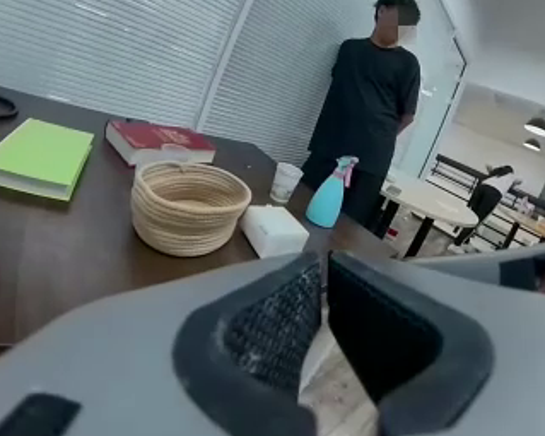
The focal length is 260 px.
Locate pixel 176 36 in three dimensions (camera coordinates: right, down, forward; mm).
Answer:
(-391, -636, 793)

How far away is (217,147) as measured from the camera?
0.928m

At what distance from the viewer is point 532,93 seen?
6.254 feet

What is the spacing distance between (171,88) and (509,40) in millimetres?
3991

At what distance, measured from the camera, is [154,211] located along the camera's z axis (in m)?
0.362

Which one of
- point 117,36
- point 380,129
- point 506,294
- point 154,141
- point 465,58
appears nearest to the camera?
point 506,294

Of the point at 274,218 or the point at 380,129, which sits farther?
the point at 380,129

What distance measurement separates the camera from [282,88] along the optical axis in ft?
3.879

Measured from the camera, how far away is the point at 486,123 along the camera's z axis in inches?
134.23

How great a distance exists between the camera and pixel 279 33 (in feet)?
3.223

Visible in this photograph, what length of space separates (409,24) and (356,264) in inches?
49.00

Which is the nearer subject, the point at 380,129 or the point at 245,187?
the point at 245,187

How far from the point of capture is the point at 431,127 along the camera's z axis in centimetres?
262.0

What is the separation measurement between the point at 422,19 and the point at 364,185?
1.636 metres

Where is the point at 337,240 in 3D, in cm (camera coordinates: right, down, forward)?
(15.3, 5.7, 62.6)

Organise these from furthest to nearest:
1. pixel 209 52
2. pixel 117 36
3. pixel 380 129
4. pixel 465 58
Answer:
pixel 465 58 > pixel 380 129 > pixel 209 52 > pixel 117 36

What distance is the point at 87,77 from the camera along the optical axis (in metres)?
0.735

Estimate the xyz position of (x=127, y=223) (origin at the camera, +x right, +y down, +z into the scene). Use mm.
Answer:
(-237, 19, 424)

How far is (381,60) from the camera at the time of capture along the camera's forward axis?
93.0cm

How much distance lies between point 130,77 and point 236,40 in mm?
455

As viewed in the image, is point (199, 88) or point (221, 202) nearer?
point (221, 202)

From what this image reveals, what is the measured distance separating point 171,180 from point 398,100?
105.3cm

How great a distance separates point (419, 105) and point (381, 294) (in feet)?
9.038
